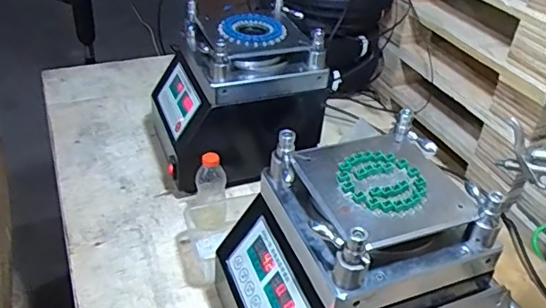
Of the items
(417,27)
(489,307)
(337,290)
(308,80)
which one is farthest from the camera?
(417,27)

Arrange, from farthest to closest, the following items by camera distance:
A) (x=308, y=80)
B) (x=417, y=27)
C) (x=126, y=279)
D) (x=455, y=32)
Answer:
(x=417, y=27)
(x=455, y=32)
(x=308, y=80)
(x=126, y=279)

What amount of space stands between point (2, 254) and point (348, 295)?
2.637 ft

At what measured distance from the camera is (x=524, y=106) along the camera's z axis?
103.1 centimetres

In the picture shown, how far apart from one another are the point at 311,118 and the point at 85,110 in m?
0.508

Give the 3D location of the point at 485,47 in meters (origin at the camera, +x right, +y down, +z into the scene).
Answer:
(0.462, -0.232, 1.116)

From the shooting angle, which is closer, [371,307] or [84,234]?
[371,307]

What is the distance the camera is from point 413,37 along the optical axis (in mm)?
1367

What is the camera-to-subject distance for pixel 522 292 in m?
0.865

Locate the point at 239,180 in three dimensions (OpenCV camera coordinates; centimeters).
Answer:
(-6.4, 5.0, 100.3)

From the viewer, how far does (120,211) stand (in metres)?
0.927

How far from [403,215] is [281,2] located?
1.954 ft

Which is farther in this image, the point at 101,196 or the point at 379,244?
the point at 101,196

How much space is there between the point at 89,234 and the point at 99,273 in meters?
0.087

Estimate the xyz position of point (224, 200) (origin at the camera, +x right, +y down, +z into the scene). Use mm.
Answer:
(-82, 79, 885)

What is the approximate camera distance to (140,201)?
3.147ft

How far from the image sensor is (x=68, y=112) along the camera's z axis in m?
1.158

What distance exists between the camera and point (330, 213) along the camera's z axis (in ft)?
1.884

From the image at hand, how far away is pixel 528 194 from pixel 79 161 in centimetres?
91.5

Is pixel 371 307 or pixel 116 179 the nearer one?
pixel 371 307

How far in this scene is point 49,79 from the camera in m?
1.270

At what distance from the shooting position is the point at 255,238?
2.229 ft

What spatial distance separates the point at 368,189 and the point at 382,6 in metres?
0.779
